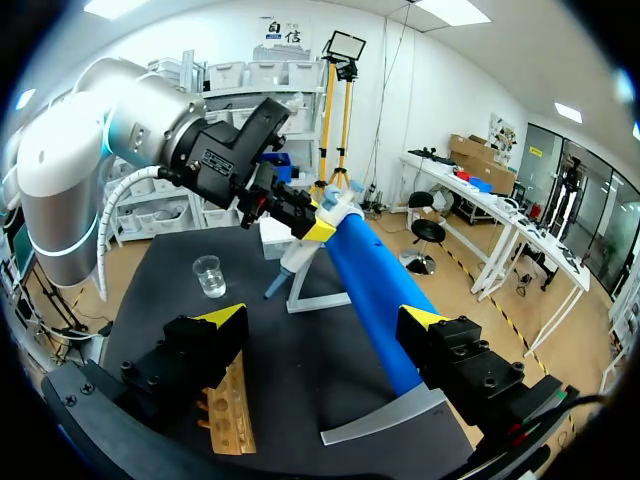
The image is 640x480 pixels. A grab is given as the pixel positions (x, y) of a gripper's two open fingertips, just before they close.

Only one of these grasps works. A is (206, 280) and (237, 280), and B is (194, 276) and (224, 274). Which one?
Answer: B

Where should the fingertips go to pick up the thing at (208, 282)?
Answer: [[192, 280], [225, 268]]

